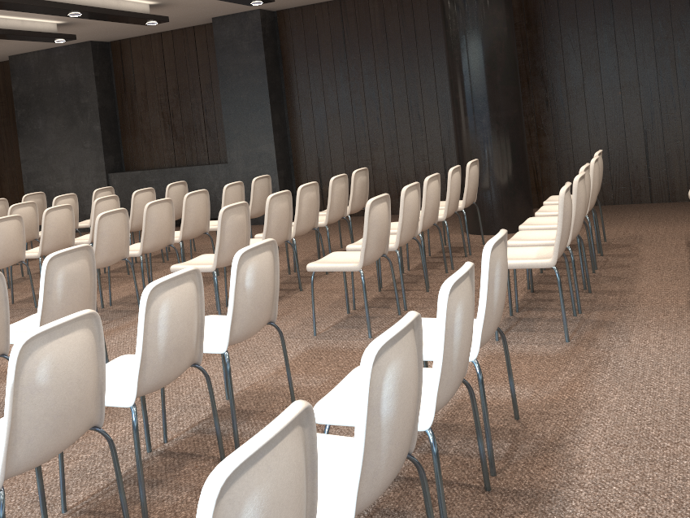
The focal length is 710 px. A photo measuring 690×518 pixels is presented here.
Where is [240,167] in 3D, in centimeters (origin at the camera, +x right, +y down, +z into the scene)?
(-157, -136, 1060)

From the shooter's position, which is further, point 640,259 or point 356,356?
point 640,259

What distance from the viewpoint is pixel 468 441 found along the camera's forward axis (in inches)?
128

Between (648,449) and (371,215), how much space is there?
89.0 inches

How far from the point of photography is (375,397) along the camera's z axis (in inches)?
71.6

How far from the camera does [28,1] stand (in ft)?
22.6

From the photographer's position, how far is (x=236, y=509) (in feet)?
4.25

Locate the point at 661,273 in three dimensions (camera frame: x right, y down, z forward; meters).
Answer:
(2.42, 0.11, 5.52)

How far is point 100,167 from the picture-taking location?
1174cm

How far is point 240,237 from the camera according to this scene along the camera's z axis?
17.8ft

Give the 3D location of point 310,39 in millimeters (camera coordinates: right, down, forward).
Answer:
(-517, -3191, 10089)

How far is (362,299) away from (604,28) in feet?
16.8

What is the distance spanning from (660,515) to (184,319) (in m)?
1.85

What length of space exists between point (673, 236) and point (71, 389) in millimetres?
5924

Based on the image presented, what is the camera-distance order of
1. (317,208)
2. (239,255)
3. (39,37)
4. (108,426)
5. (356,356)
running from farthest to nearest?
(39,37), (317,208), (356,356), (108,426), (239,255)

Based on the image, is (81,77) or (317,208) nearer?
(317,208)

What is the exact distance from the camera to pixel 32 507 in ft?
10.3

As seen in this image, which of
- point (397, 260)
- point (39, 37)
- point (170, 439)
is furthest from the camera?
point (39, 37)

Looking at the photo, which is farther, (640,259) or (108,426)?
(640,259)

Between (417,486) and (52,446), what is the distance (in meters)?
1.34

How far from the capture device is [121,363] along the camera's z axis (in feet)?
10.8

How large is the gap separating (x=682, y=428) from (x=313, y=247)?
5531 millimetres

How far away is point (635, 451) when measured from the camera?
9.83 ft
